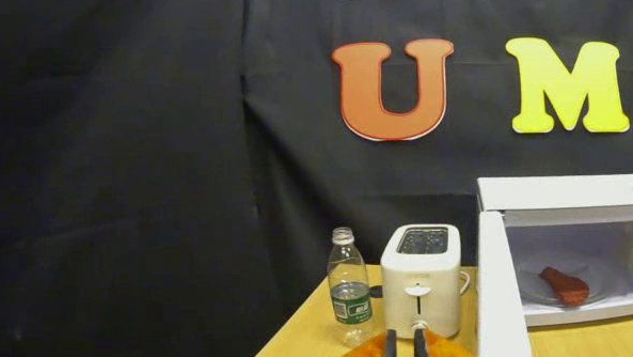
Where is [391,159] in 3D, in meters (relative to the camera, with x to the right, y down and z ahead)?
(0.180, -0.052, 0.811)

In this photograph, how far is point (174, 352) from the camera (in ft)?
2.38

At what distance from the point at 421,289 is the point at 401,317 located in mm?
69

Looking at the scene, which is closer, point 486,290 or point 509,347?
point 509,347

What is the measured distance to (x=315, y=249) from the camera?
904mm

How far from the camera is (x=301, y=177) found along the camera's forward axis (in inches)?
34.64

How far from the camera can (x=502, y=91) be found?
719mm

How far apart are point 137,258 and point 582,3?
135.2 cm

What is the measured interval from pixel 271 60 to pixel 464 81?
0.51 metres

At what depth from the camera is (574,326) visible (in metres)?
0.37

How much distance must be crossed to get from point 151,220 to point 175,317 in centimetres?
27.4

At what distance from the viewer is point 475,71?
73.7 centimetres

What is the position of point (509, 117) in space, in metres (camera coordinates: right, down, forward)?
(0.460, -0.176, 0.718)

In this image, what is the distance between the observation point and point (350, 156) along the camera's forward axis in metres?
0.84

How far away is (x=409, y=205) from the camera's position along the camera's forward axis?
80.1 cm

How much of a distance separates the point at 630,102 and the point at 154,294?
52.42 inches

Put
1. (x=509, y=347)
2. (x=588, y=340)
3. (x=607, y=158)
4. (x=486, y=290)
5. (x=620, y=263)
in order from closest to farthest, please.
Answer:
(x=509, y=347)
(x=486, y=290)
(x=588, y=340)
(x=620, y=263)
(x=607, y=158)

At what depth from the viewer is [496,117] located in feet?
2.39

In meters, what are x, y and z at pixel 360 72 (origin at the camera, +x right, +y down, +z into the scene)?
(0.099, -0.304, 0.821)

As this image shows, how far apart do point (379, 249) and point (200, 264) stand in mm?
456

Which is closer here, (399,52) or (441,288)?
(441,288)

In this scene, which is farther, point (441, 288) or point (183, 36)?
point (183, 36)

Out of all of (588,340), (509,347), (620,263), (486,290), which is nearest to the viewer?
(509,347)
